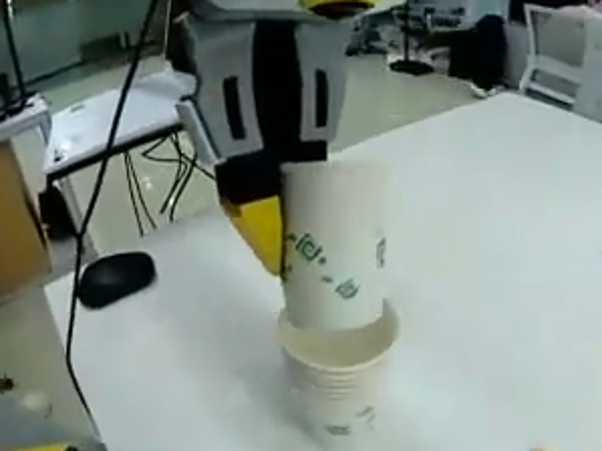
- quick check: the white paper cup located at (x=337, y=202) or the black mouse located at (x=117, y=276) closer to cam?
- the white paper cup
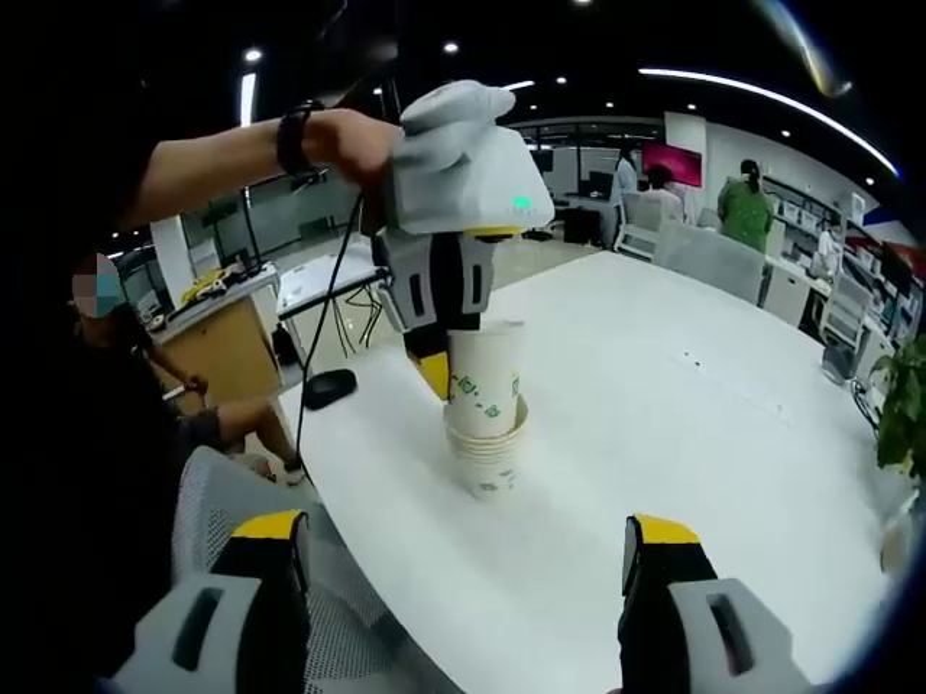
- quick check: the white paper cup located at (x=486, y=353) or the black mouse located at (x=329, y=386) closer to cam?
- the white paper cup
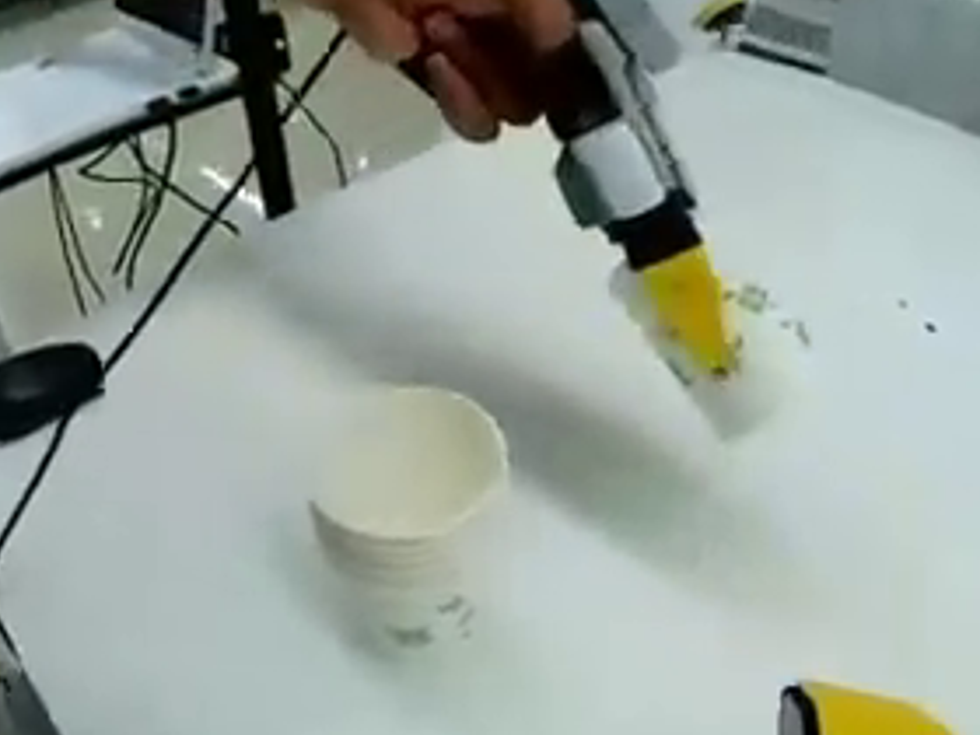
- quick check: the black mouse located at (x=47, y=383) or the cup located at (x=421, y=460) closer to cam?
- the cup
